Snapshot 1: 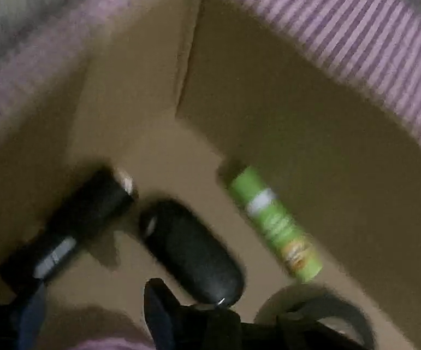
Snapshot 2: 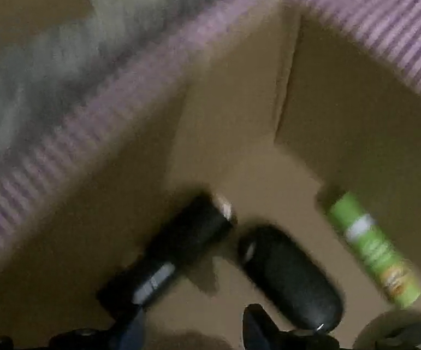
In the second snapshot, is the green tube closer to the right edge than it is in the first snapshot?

yes

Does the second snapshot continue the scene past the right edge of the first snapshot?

no

